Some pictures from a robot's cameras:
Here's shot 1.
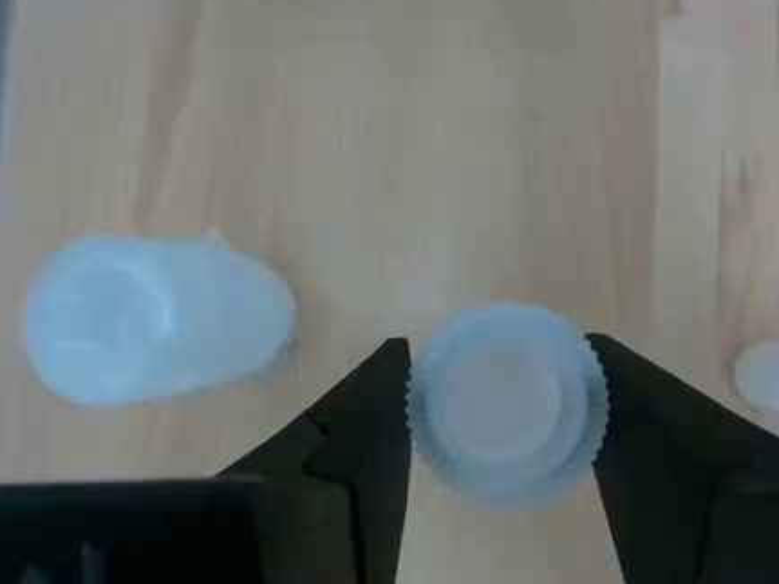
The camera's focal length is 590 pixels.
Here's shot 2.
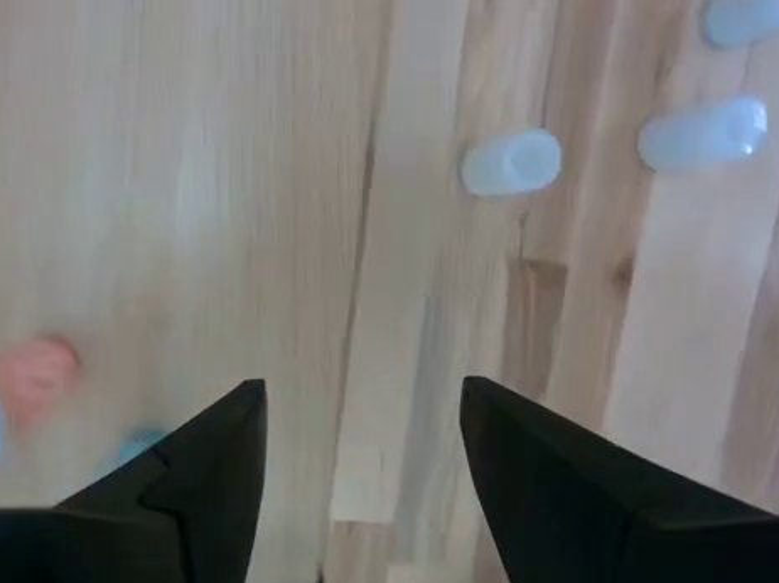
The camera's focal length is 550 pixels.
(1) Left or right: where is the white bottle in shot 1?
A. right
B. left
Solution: B
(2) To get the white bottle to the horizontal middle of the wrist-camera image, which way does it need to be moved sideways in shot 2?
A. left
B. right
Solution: A
